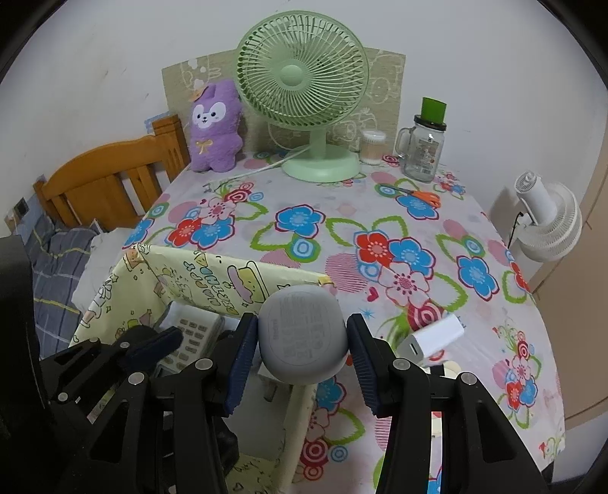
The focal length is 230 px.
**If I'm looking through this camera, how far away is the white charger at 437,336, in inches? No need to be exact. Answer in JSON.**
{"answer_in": 7}

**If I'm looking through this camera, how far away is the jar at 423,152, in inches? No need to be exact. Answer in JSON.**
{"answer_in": 16}

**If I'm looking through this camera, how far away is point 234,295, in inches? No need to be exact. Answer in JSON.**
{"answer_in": 8}

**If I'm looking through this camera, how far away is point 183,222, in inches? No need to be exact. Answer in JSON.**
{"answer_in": 14}

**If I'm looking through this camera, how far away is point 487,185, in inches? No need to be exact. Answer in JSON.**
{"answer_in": 22}

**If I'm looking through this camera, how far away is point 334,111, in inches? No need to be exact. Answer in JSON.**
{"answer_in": 12}

